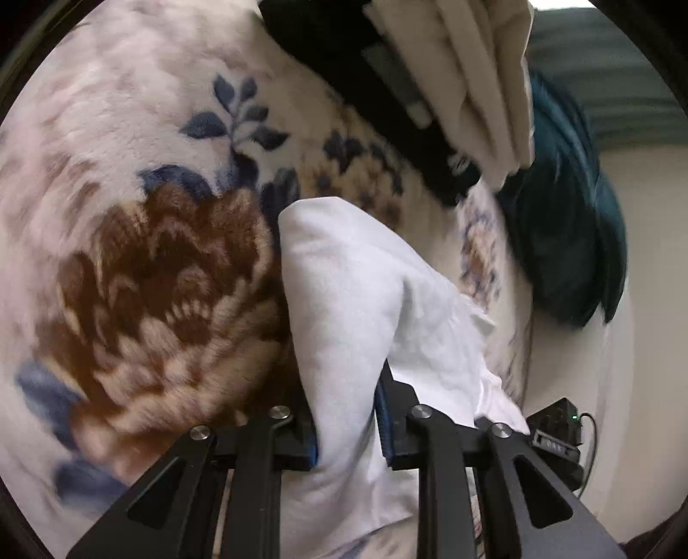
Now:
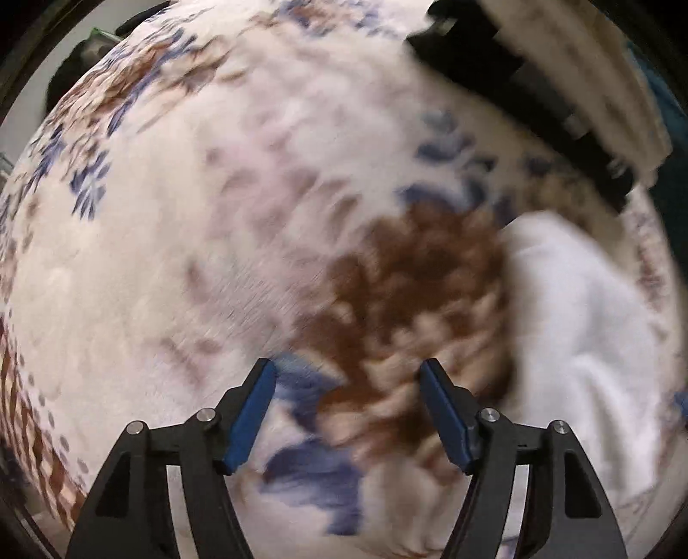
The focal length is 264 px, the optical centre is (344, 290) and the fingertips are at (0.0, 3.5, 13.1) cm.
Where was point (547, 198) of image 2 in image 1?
[346, 183]
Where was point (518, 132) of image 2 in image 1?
[339, 112]
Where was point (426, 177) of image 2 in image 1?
[186, 155]
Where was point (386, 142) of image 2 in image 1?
[155, 113]
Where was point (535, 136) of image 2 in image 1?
[359, 119]
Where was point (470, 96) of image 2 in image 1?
[297, 69]
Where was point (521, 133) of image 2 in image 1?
[341, 114]
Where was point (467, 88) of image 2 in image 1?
[298, 61]
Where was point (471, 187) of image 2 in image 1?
[241, 167]
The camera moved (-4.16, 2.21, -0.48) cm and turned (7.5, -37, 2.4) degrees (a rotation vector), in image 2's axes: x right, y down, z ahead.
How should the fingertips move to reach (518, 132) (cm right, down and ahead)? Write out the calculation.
Same point in image 1: (339, 112)
Lens distortion: too large to triangulate
Depth by eye ≈ 16.2 cm
Right of the camera ≈ 15.2 cm
Down from the camera ≈ -13.9 cm
From the fingertips = (right, down, depth) - fingertips = (15.2, -13.9, 16.2) - (0.0, 3.5, 13.1) = (15.2, -17.4, 3.1) cm
Between the fingers? no
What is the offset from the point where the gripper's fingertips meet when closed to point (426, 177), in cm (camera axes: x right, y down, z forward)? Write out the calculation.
Same point in image 1: (186, 155)
Lens distortion: too large to triangulate
Depth by eye ≈ 14.3 cm
Right of the camera ≈ 4.9 cm
Down from the camera ≈ -6.8 cm
From the fingertips = (right, down, depth) - fingertips = (4.9, -6.8, 14.3) - (0.0, 3.5, 13.1) = (4.9, -10.3, 1.2) cm
Between the fingers? no
